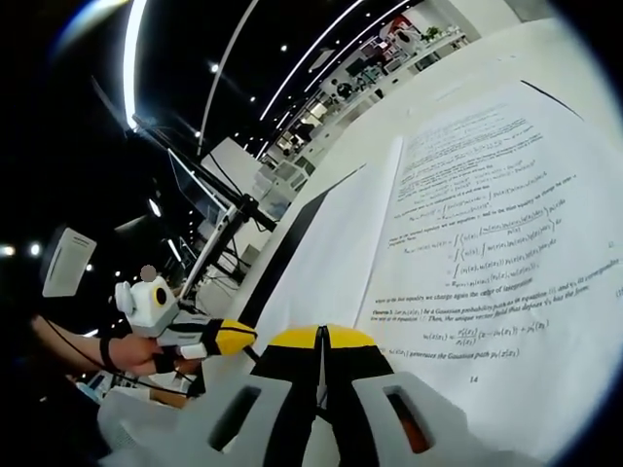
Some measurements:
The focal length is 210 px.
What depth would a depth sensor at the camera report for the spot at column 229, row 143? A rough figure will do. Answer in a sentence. From where the picture was taken, the spot at column 229, row 143 is about 429 centimeters away.
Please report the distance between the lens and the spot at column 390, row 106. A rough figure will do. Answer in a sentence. The estimated depth of the spot at column 390, row 106 from the camera is 50 centimeters.
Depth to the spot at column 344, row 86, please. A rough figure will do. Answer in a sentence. From where the picture was taken, the spot at column 344, row 86 is about 431 centimeters away.
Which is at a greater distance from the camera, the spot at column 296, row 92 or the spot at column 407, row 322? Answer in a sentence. Of the spot at column 296, row 92 and the spot at column 407, row 322, the camera is farther from the spot at column 296, row 92.
